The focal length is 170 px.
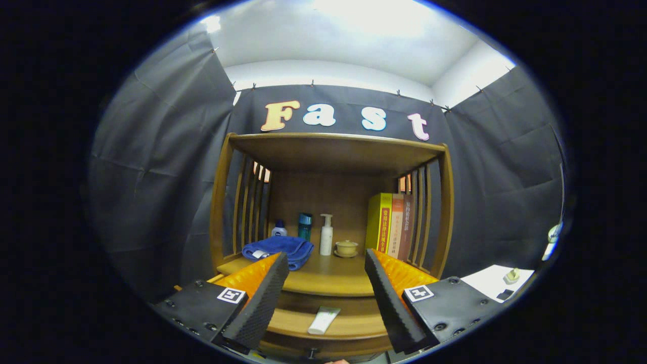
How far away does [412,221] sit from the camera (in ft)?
1.66

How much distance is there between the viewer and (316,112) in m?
1.08

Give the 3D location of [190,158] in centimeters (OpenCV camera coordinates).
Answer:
(-82.7, -20.7, 70.8)

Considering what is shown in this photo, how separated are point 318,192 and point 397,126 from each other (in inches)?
34.02

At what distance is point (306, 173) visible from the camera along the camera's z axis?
71.6cm

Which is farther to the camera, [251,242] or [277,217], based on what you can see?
[277,217]

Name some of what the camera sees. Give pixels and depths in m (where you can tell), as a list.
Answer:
- small white-and-blue bottle (279, 229)
- white tube (323, 320)
- folded blue towel (278, 248)
- teal bottle (305, 225): 0.638 m
- wooden cabinet (333, 202): 0.705 m
- white pump bottle (327, 235): 0.633 m

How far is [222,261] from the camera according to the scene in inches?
13.31

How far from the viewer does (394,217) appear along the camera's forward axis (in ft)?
1.67

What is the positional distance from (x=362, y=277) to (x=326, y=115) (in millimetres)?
1119

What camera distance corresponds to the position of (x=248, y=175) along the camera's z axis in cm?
51.0

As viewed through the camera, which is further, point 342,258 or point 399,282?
point 342,258

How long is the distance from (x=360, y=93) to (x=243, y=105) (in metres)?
0.99

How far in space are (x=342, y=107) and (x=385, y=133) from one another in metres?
0.38

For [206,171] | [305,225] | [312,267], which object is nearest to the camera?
[312,267]

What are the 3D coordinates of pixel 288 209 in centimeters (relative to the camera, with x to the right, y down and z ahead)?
(-17.8, 10.3, 69.9)

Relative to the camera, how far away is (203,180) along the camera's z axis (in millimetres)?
839

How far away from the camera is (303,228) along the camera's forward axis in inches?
25.12
